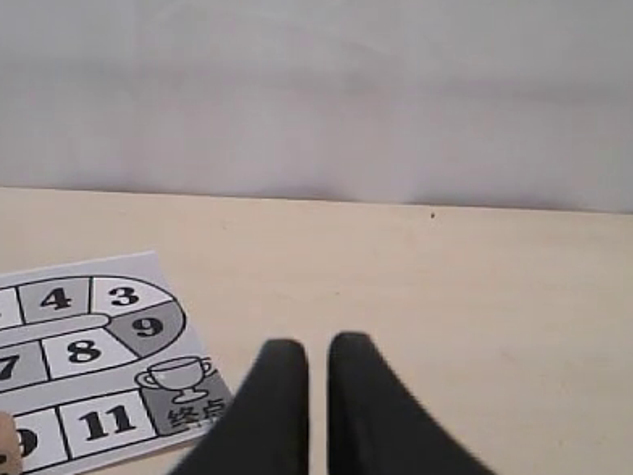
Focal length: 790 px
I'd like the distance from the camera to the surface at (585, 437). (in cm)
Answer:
45.9 cm
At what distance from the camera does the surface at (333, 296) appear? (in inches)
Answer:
22.7 in
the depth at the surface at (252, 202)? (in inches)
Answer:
28.1 in
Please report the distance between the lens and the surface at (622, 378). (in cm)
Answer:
51.2 cm
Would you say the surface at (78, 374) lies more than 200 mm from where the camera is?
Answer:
yep
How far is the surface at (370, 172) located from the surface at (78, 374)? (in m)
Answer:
0.342 m
